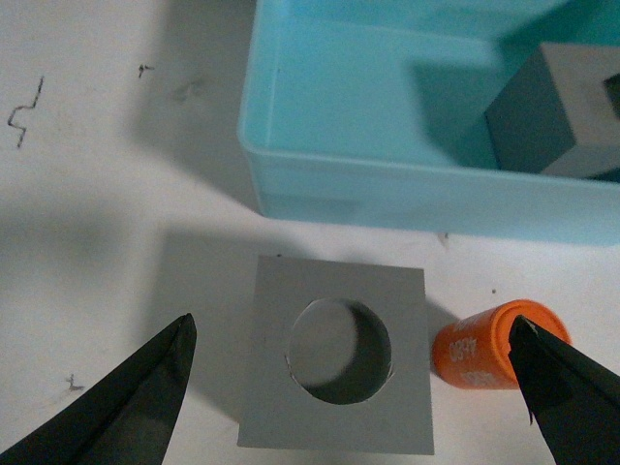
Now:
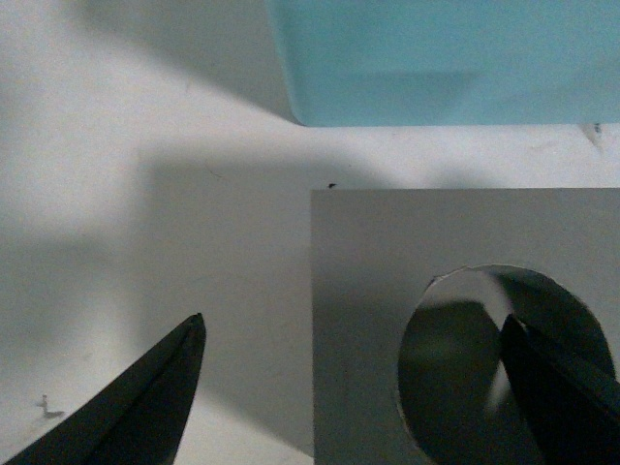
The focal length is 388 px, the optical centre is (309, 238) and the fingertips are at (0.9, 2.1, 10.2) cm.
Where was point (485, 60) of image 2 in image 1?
[366, 197]
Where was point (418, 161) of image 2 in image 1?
[334, 244]
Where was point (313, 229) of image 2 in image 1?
[256, 274]
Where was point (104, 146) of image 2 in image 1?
[135, 218]
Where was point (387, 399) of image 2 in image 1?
[282, 355]
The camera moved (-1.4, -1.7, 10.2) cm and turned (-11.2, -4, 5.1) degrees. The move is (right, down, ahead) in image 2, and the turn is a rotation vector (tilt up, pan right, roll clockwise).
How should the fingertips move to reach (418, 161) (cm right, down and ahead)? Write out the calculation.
In image 1: (334, 244)
Lens distortion: small
Without the rotation = (334, 244) rotated by (11.2, 4, -5.1) degrees = (359, 164)
Disparity in x = 359 − 418 = -59 px
Pixels from centre = 359 − 309 = 50 px
Depth = (focal length × move right − pixels from centre × move ahead) ÷ disparity = (388 × (-1.4) − 50 × 10.2) ÷ (-59) = (-543.2 − 510) ÷ (-59) = -1053.2 ÷ (-59) = 17.9 cm
Right of the camera = (x − centre x) × depth ÷ focal length = (418 − 309) × 17.9 ÷ 388 = 5.0 cm
Down from the camera = (y − centre y) × depth ÷ focal length = (161 − 238) × 17.9 ÷ 388 = -3.6 cm
Offset = (right, down, depth) − fingertips = (5.0, -3.6, 17.9) − (0.9, 2.1, 10.2) = (4.1, -5.7, 7.7) cm
Between the fingers? no
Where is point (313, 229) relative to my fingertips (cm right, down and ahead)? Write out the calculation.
In image 1: (256, 274)
Lens distortion: small
Without the rotation = (256, 274) rotated by (11.2, 4, -5.1) degrees = (283, 201)
Disparity in x = 283 − 313 = -30 px
Pixels from centre = 283 − 309 = -26 px
Depth = (focal length × move right − pixels from centre × move ahead) ÷ disparity = (388 × (-1.4) − (-26) × 10.2) ÷ (-30) = (-543.2 − (-265.2)) ÷ (-30) = -278 ÷ (-30) = 9.3 cm
Right of the camera = (x − centre x) × depth ÷ focal length = (313 − 309) × 9.3 ÷ 388 = 0.1 cm
Down from the camera = (y − centre y) × depth ÷ focal length = (229 − 238) × 9.3 ÷ 388 = -0.2 cm
Offset = (right, down, depth) − fingertips = (0.1, -0.2, 9.3) − (0.9, 2.1, 10.2) = (-0.8, -2.3, -0.9) cm
Between the fingers? no
